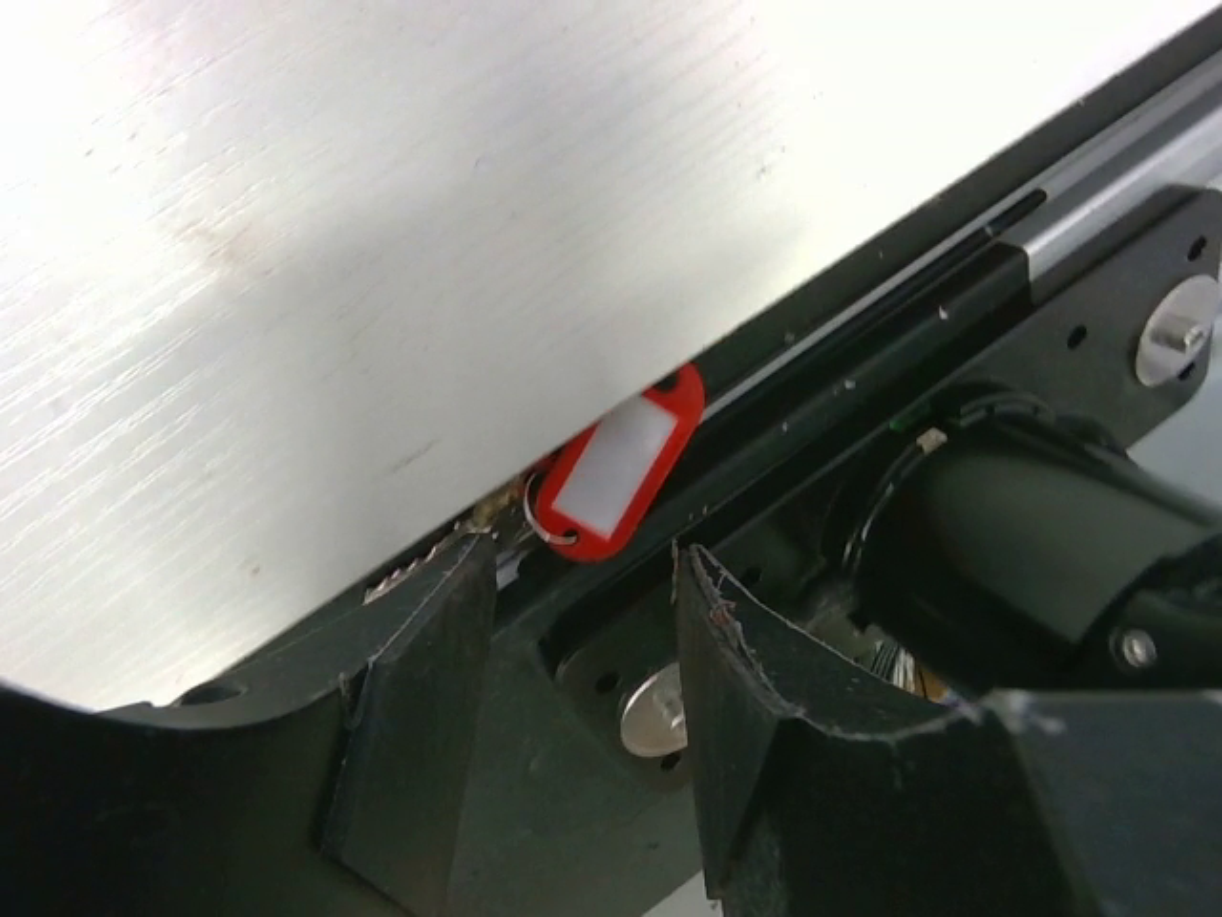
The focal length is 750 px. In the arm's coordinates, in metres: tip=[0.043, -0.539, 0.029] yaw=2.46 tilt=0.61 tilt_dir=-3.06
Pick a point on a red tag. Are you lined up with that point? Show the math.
Red tag: pixel (600, 488)
Going straight down, the gripper lands at: (563, 530)
Offset right in the picture ≈ 0.009 m
Offset up in the picture ≈ 0.008 m
Picture right, in the arm's axes = (cos(yaw), sin(yaw)) = (cos(2.46), sin(2.46)) = (-0.777, 0.630)
Picture up, in the arm's axes = (-sin(yaw), cos(yaw)) = (-0.630, -0.777)
Move = offset right · picture right + offset up · picture up = 0.009 · (-0.777, 0.630) + 0.008 · (-0.630, -0.777) = (-0.012, -0.001) m
Goal = tip + move = (0.043, -0.539) + (-0.012, -0.001) = (0.031, -0.540) m
Length of the move = √((-0.012)² + (-0.001)²) = 0.012 m
Lined up (within 0.02 m)? 0.012 < 0.02, so yes
